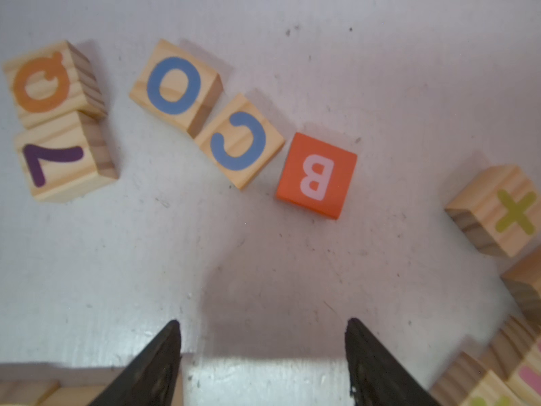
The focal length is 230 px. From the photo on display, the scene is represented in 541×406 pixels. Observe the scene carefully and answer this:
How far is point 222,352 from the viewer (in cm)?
11.3

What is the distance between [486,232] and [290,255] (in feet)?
0.298

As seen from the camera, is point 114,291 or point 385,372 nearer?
point 385,372

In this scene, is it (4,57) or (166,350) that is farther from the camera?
(4,57)

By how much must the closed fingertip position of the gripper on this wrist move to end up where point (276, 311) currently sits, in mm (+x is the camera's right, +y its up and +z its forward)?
(3, 0, 19)

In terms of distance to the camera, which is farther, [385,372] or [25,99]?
[25,99]

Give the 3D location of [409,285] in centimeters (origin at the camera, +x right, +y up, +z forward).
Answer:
(7.1, -3.9, 11.7)

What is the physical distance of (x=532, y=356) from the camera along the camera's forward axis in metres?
0.104

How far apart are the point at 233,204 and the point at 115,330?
0.269ft

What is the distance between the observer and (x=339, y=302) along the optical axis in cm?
11.6

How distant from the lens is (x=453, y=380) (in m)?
0.110

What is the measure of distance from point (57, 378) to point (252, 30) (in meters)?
0.189

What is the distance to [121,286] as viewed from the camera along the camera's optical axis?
112mm

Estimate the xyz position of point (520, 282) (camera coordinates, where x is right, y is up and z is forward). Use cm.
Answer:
(11.9, -3.5, 11.0)

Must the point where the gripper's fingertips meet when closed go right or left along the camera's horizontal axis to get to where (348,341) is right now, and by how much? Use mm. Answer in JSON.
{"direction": "right", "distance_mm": 32}

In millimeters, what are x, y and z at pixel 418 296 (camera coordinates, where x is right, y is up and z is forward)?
(75, -45, 117)

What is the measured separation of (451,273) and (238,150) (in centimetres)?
12.3

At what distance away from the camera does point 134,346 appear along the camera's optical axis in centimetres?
11.1

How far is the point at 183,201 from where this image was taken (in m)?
0.114

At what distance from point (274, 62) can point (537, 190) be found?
0.451 feet

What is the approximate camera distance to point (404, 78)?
0.122m

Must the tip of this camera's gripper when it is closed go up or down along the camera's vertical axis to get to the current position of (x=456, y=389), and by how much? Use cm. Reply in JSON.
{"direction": "down", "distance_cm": 3.1}

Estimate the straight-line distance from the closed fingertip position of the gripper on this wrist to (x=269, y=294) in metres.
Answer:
0.021

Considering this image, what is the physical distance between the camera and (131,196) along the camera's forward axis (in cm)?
11.4

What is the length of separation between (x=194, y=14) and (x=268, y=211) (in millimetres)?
103
